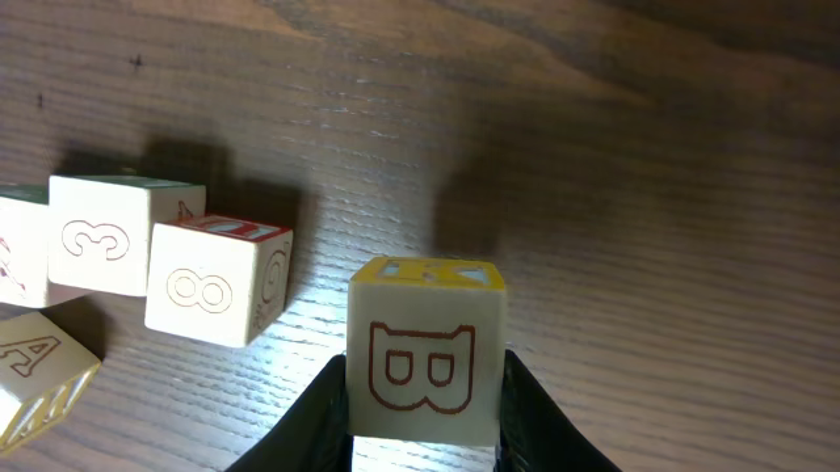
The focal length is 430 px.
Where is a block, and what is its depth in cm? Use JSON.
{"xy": [427, 306], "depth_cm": 8.0}
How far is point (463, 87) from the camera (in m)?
0.130
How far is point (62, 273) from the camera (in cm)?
11.8
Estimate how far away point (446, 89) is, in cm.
13.1
